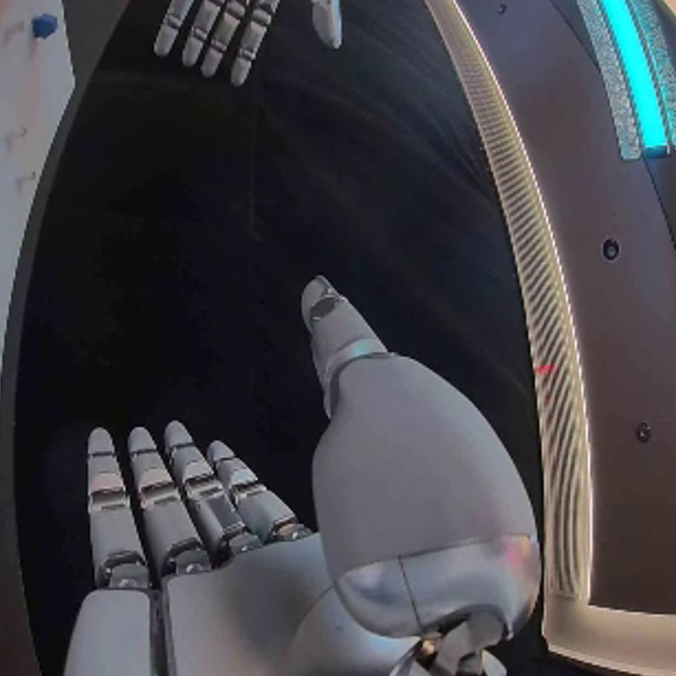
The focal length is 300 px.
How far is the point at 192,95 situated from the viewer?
0.600 m

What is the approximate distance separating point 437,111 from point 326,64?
604 millimetres

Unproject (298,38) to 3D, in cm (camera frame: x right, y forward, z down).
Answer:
(-12.6, 88.2, -88.5)

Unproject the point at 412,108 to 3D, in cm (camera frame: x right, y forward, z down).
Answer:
(32.9, 112.0, -78.6)

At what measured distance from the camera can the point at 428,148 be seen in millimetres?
1083

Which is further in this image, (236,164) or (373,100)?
(373,100)

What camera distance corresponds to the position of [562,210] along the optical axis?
1056 mm

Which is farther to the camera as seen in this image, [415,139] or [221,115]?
[415,139]

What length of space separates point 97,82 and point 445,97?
1.529 meters

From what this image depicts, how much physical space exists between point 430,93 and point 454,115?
0.169 meters

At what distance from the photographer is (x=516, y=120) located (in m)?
1.212

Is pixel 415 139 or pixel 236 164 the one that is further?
pixel 415 139

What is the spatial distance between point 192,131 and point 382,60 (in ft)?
3.227

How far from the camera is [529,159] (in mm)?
1173

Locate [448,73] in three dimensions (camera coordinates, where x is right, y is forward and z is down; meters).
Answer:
(0.684, 1.488, -1.287)

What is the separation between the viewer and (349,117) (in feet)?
2.890

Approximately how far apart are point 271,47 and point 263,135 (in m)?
0.385

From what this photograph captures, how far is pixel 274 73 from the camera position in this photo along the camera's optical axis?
768 millimetres

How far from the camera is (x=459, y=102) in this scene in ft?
4.687

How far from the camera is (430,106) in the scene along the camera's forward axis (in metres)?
1.216

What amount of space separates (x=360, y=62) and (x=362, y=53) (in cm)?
7.9
